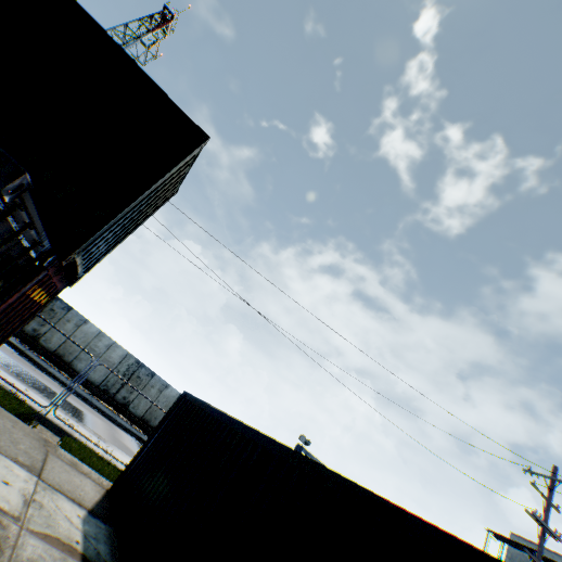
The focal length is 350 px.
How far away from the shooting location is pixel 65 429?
11.8m

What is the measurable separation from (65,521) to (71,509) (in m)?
0.61

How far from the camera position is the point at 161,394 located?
1014 inches

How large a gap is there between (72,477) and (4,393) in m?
3.85

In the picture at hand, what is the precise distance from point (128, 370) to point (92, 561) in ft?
67.4

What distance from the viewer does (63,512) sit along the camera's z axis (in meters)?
6.67

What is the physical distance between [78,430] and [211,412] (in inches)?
254

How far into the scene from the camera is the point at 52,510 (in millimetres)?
6456

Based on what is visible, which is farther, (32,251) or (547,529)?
(547,529)

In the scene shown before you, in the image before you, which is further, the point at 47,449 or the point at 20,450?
the point at 47,449

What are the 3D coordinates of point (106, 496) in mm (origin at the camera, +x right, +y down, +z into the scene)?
(-4334, 5319, 9010)

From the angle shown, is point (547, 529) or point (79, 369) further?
point (79, 369)

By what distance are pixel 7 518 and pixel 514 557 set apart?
34.9m

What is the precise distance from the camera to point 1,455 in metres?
6.92

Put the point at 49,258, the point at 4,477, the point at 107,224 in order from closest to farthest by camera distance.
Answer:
the point at 49,258, the point at 107,224, the point at 4,477

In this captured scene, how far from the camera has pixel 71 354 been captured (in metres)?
23.4

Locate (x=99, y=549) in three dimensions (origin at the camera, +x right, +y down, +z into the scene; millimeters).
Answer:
(-3198, 4696, 6432)

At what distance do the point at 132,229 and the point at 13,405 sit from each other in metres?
7.12

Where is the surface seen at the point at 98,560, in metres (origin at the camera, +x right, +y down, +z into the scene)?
(-3.04, 4.62, 6.09)

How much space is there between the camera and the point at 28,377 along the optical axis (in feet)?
52.6

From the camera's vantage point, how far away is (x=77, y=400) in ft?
63.7

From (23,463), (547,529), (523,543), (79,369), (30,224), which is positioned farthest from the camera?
(523,543)

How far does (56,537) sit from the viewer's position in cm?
580
